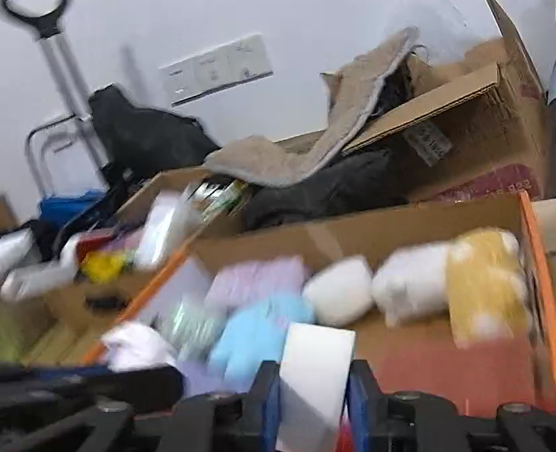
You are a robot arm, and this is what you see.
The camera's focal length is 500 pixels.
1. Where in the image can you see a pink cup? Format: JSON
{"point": null}
